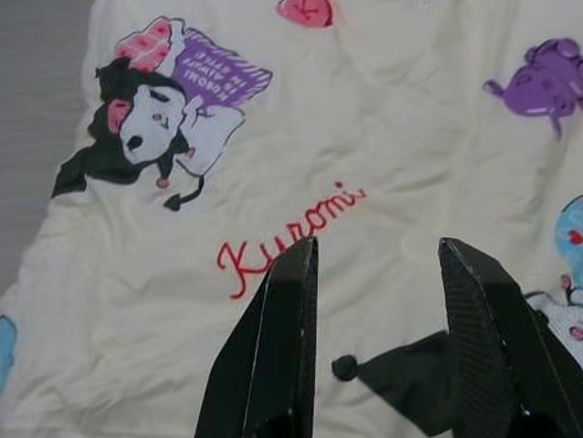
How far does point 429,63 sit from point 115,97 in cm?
33.1

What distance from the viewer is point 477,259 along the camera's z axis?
0.098 metres

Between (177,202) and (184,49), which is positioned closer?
(177,202)

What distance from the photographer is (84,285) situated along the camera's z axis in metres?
0.458

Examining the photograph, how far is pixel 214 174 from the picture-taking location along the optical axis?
482 millimetres

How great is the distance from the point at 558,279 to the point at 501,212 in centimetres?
7.1

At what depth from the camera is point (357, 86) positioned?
0.524 meters

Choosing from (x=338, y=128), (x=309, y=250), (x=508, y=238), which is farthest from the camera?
(x=338, y=128)

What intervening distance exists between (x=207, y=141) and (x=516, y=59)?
1.029 ft

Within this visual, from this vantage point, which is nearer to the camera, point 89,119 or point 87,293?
point 87,293

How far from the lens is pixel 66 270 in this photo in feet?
1.566

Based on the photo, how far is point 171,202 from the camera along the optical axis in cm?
48.1

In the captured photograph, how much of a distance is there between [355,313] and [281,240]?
0.288 ft

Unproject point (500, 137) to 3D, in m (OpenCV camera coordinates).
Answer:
(0.189, -0.073, 0.456)

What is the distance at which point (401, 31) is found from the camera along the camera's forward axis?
1.795ft

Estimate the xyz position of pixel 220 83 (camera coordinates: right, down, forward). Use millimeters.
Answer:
(-73, -138, 540)

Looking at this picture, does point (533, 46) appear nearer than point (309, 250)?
No

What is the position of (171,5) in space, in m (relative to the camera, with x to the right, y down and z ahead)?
(-0.141, -0.251, 0.618)

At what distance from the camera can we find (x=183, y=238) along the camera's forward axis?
0.457 meters

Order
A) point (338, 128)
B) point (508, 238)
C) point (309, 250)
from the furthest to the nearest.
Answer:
point (338, 128)
point (508, 238)
point (309, 250)

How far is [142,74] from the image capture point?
56.7 centimetres

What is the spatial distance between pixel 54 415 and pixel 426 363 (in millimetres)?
276

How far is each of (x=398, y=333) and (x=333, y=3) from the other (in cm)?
39.2
